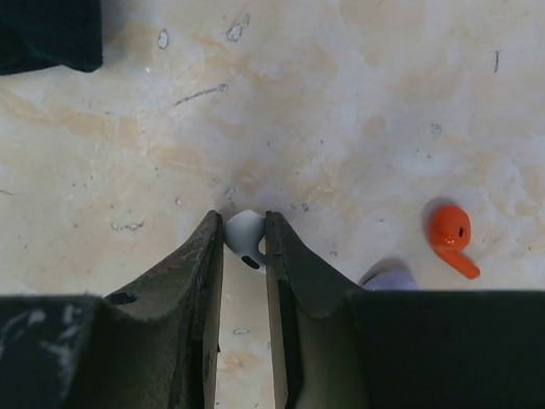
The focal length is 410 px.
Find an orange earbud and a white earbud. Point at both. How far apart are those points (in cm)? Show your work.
Orange earbud: at (451, 222), depth ≈ 14.6 cm
White earbud: at (245, 227), depth ≈ 14.4 cm
Gap in the image plane ≈ 7.4 cm
Depth gap = 14.6 − 14.4 = 0.2 cm
Distance = √(gap in the image plane² + depth gap²) = √(7.4² + 0.2²) = 7.4 cm
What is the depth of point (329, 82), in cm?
14.1
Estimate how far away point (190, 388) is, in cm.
6.7
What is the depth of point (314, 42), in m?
0.138
